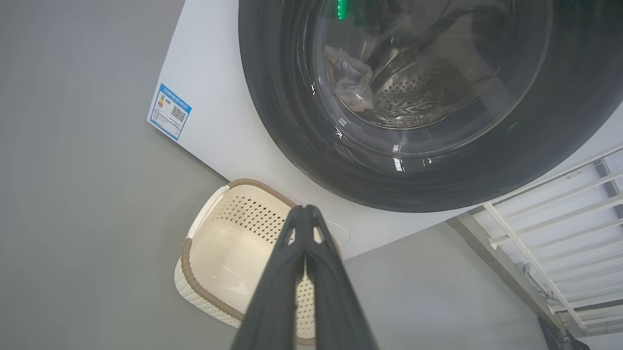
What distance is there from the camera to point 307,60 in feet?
1.09

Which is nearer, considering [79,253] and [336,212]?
[79,253]

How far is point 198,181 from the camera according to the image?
51.4cm

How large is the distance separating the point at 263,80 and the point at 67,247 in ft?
1.21

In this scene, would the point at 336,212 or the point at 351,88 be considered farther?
the point at 336,212

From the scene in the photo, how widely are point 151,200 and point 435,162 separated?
49.3 centimetres

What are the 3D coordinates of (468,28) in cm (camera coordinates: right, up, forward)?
(19.6, 17.6, 28.7)

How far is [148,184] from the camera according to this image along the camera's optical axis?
444 mm

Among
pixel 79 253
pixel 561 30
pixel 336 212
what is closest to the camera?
pixel 561 30

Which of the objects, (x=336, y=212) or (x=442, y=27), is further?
(x=336, y=212)

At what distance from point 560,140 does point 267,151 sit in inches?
17.03

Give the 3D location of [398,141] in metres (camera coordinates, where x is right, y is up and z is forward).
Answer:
(0.146, 0.047, 0.394)

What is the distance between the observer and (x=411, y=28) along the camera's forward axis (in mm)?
306

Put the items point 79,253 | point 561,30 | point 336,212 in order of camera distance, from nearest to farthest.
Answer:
point 561,30, point 79,253, point 336,212

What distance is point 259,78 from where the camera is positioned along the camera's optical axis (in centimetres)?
33.3

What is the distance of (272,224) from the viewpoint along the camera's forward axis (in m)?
0.49

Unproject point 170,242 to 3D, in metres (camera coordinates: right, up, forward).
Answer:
(-0.248, -0.128, 0.418)

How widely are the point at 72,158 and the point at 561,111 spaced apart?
0.71 meters

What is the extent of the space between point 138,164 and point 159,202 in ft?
0.29

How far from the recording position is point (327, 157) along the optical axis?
380 millimetres

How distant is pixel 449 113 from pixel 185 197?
0.50 m

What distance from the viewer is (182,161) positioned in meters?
0.51

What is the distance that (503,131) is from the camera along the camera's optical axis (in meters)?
0.32
